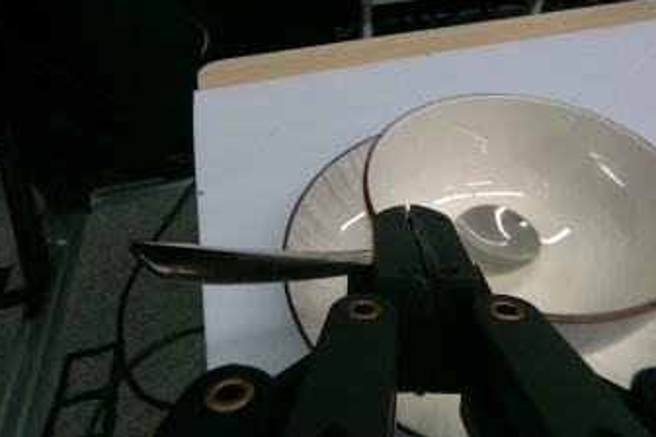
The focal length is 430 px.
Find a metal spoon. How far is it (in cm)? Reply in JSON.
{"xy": [500, 238], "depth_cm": 18.6}
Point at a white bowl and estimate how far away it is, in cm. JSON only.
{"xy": [522, 153], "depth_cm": 19.5}
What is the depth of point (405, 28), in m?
1.905
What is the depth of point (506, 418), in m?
0.063
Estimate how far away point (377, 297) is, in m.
0.076
